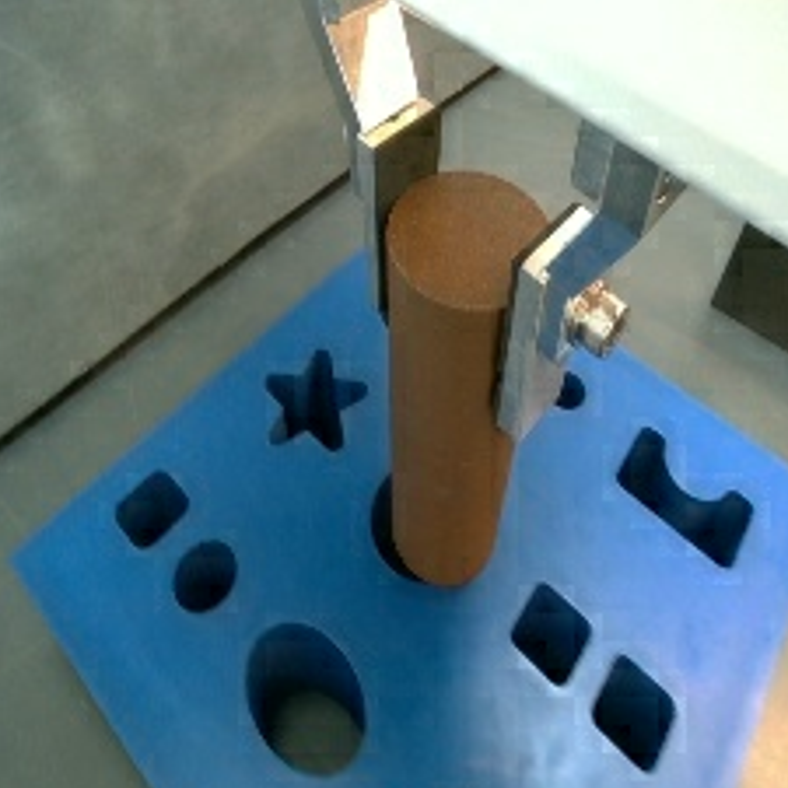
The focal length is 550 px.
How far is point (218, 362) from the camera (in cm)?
31.7
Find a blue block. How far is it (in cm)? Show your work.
Pixel: (583, 712)
Endpoints: (71, 505), (756, 720)
Size in pixels = √((756 − 71)² + (720 − 505)²) = 718 px
True size ≈ 25.2 cm
Depth = focal length × true size ÷ size in pixels = 550 × 25.2 ÷ 718 = 19.3 cm
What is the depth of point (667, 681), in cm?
18.6
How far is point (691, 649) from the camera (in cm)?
19.1
